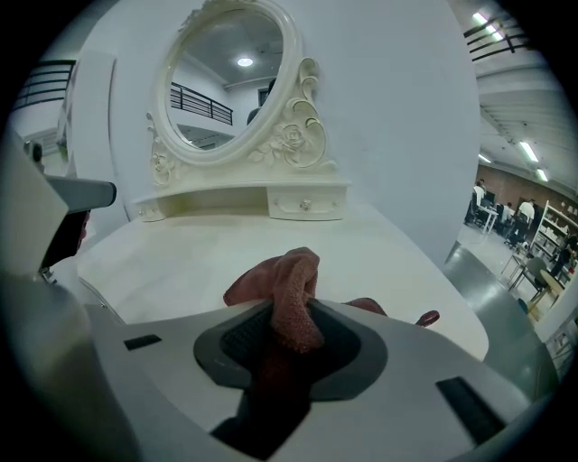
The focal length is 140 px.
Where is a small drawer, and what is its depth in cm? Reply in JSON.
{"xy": [290, 202], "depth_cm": 29.0}
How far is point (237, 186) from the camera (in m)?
0.283
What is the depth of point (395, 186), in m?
0.372
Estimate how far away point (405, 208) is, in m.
0.398
